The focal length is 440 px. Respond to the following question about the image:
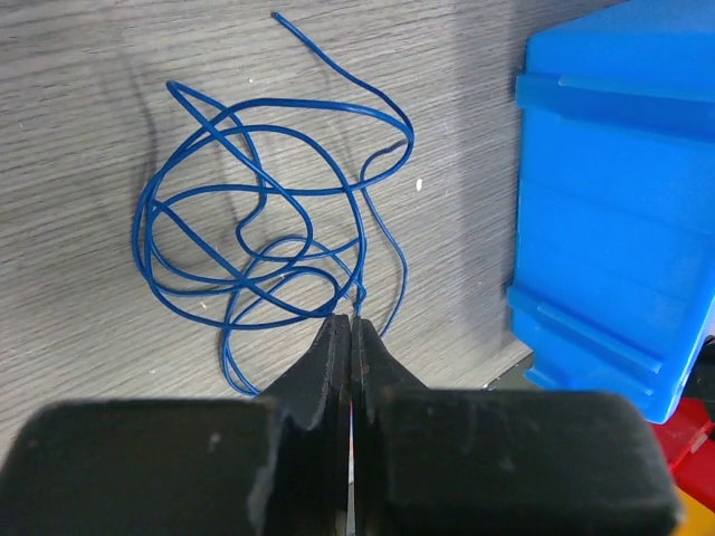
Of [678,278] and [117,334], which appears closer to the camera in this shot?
[117,334]

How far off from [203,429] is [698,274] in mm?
226

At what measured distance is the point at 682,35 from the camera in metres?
0.16

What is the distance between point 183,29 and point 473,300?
0.22 m

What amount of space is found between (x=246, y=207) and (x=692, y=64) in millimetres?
173

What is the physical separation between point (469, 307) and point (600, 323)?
2.97 inches

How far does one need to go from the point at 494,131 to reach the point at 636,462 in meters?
0.22

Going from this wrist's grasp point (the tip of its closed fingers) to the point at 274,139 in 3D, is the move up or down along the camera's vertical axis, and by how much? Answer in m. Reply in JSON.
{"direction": "up", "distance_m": 0.067}

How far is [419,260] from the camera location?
23.7 centimetres

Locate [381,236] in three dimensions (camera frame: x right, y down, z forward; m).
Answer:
(0.011, -0.017, 0.213)

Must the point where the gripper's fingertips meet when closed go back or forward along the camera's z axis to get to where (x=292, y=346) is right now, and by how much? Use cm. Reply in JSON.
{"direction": "forward", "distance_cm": 5.9}

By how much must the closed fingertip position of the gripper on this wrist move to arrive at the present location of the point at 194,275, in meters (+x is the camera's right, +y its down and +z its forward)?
(-0.058, -0.016, 0.015)

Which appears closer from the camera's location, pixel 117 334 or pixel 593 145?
pixel 117 334

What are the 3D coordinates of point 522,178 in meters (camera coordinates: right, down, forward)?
(0.096, -0.054, 0.256)

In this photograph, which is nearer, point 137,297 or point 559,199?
point 137,297

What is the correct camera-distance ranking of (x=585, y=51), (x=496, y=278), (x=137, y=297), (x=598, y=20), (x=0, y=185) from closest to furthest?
(x=0, y=185) < (x=137, y=297) < (x=585, y=51) < (x=598, y=20) < (x=496, y=278)

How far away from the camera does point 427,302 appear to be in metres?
0.26

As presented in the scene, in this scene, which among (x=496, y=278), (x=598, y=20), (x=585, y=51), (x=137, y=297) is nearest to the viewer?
(x=137, y=297)

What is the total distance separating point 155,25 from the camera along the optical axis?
0.412ft

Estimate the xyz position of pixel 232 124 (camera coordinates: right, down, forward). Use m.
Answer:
(-0.043, -0.050, 0.150)

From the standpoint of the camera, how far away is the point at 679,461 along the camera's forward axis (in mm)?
555

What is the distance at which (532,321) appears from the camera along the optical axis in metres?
0.29

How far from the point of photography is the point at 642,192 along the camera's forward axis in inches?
7.74

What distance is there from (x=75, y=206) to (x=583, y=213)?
0.743ft

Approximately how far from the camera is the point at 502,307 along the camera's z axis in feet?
1.02

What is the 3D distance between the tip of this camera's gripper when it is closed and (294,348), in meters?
0.07

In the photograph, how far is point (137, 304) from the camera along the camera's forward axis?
156 millimetres
